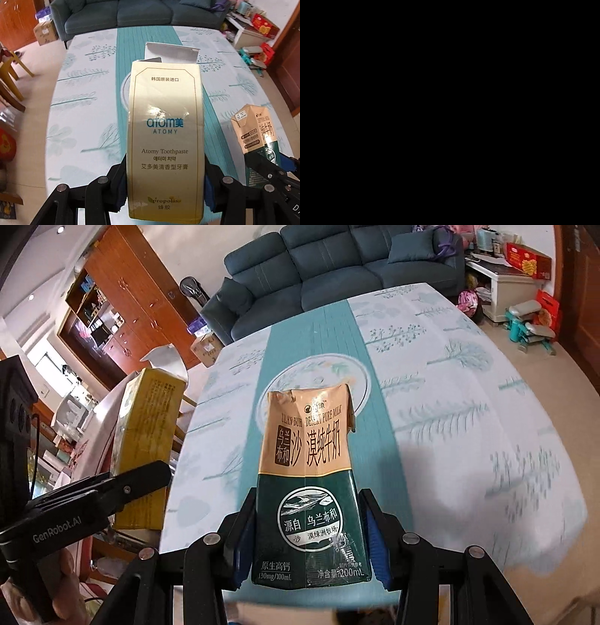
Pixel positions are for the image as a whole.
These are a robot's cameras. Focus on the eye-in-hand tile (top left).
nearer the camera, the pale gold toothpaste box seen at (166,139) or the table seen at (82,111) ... pale gold toothpaste box
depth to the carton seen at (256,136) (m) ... 0.174
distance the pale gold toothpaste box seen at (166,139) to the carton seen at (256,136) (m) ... 0.147
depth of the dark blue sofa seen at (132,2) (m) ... 1.509
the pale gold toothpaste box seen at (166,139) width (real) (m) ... 0.052
